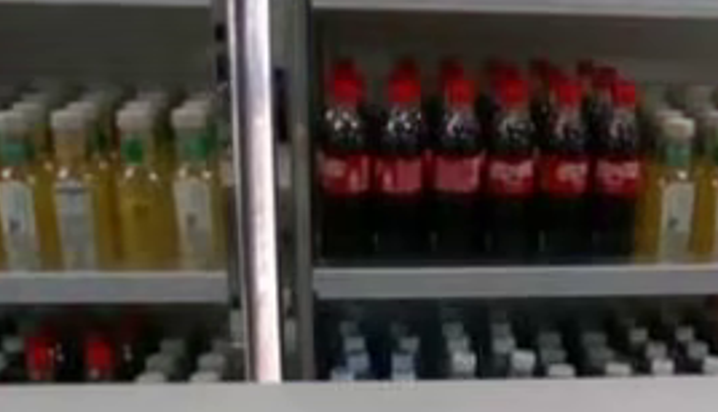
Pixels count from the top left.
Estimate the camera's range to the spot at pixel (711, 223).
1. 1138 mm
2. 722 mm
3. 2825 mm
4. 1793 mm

1

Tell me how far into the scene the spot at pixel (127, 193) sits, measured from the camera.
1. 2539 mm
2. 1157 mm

2

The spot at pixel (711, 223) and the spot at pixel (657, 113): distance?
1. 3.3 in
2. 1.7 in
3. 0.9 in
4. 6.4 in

4

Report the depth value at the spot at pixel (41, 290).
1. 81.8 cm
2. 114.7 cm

2

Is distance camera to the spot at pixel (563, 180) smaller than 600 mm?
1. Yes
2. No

2

